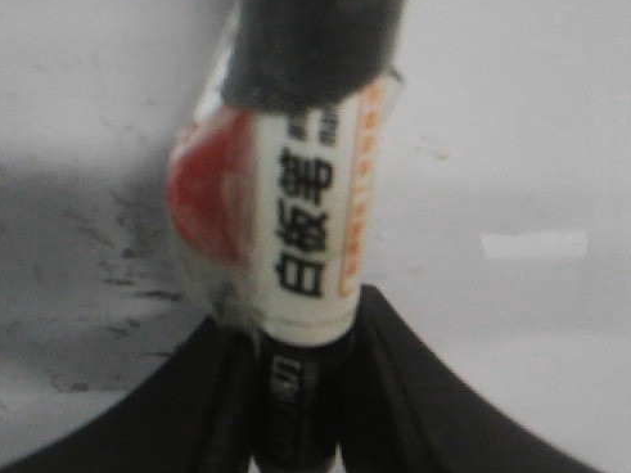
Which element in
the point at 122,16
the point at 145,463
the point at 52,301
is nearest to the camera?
the point at 145,463

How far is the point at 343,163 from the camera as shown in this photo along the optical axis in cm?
8.2

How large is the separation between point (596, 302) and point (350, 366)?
0.05 metres

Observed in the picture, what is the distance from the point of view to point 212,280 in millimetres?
103

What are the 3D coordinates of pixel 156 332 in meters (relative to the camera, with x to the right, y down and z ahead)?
(-0.032, 0.019, 0.126)

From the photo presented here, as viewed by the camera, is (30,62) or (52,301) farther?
(52,301)

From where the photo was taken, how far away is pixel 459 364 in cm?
13.4

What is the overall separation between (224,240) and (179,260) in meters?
0.02

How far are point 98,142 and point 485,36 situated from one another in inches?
2.41

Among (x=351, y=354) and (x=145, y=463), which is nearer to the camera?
(x=145, y=463)

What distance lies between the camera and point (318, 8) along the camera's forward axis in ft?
0.26

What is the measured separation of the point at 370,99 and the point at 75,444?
0.05 m

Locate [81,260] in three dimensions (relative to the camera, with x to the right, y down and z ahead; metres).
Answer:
(-0.042, 0.004, 0.114)

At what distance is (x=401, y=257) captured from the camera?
0.12 meters

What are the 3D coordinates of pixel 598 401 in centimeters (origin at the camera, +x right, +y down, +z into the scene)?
(6.1, 3.5, 14.1)

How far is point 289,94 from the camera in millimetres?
80

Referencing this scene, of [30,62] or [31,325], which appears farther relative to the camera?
[31,325]

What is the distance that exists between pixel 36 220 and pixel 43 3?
0.129 feet

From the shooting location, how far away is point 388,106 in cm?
9.7

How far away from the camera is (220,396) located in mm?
84

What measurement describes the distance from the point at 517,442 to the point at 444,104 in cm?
4.9

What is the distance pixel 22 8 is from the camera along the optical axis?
0.09 m

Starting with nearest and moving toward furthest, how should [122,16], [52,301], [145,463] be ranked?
[145,463], [122,16], [52,301]
